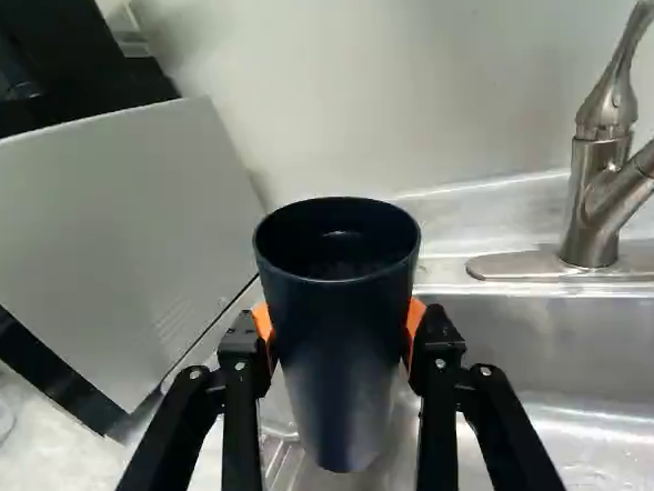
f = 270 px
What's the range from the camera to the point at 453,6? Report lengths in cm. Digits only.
31.2

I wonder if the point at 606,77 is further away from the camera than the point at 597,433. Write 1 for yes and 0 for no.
0

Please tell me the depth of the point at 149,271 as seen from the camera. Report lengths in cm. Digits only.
33.3

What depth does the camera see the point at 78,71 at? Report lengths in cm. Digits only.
30.6

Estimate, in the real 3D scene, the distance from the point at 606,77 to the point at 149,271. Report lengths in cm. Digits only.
51.2

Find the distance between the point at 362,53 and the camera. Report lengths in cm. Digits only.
37.5

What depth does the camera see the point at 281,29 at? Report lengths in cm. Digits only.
39.7

